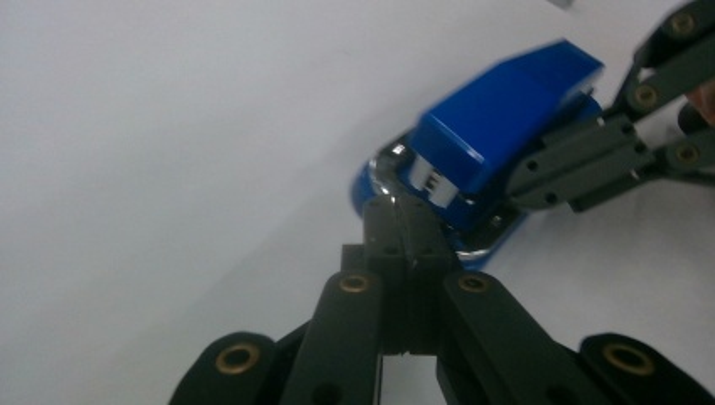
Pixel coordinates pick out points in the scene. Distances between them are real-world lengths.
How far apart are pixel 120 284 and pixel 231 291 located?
0.110ft

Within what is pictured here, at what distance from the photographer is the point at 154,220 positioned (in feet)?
0.413

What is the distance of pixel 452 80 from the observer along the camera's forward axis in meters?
0.192

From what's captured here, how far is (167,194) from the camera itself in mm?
132

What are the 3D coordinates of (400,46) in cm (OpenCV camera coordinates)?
(2.4, -8.6, 20.1)

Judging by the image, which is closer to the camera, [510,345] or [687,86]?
[510,345]

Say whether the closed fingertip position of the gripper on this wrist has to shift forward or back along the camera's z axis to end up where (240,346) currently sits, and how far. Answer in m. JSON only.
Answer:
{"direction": "back", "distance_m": 0.055}

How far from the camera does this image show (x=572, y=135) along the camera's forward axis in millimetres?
108

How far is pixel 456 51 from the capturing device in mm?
207

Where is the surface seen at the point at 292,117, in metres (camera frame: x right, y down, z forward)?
(-0.029, -0.038, 0.161)

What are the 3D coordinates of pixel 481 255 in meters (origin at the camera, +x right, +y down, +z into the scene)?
(0.041, 0.018, 0.122)

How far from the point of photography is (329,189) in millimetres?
144

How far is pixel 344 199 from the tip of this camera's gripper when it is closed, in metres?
0.033

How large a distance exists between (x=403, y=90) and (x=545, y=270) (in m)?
0.104

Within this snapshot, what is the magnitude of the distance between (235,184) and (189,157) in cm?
2.2

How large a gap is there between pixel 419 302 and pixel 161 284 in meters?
0.086

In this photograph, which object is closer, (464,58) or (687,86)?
(687,86)

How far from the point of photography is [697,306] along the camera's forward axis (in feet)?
0.461

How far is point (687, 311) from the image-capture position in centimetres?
13.8

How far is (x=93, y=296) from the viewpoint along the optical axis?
11.0 cm

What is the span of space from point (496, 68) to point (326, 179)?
0.072m

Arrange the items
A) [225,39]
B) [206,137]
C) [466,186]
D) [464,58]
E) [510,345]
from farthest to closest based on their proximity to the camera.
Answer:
1. [464,58]
2. [225,39]
3. [206,137]
4. [466,186]
5. [510,345]

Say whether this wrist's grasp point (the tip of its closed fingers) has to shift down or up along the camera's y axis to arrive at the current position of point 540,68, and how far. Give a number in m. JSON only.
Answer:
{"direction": "up", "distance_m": 0.052}

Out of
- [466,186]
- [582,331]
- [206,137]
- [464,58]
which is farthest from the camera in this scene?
[464,58]

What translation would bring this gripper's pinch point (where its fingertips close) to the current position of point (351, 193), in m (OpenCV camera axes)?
(-0.012, -0.011, 0.028)

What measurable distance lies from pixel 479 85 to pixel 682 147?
58 mm
